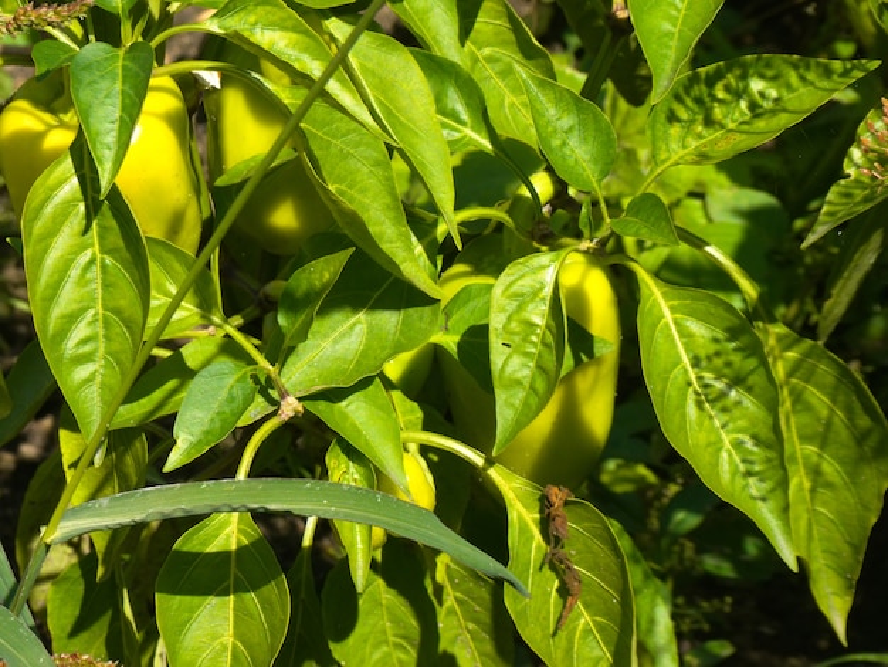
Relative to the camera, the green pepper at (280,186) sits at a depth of 0.773 m.
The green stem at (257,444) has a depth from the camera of 0.731 m.
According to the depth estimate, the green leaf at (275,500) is 0.648 m from the camera.
